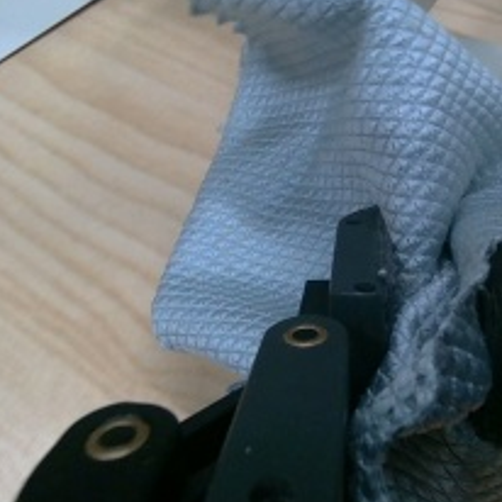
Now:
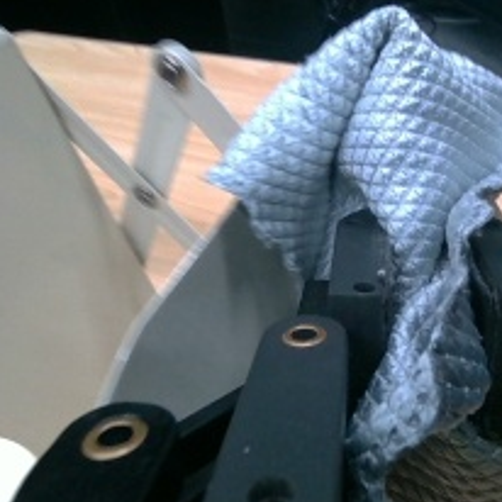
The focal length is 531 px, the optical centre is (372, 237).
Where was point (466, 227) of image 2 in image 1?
moved
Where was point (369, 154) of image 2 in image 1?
moved
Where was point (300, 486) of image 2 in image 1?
on the gripper
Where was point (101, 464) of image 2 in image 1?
on the gripper
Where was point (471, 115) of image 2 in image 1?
moved
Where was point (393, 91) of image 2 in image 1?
moved
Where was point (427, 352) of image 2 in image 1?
moved
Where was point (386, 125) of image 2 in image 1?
moved
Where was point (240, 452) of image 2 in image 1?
on the gripper
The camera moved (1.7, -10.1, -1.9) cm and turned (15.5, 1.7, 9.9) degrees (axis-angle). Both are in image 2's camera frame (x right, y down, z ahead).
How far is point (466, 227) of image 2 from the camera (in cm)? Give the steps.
Same point in image 1: it moved, so can't triangulate
Depth by eye ≈ 9.5 cm
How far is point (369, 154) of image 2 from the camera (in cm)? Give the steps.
Same point in image 1: it moved, so can't triangulate
Depth by eye ≈ 9.5 cm
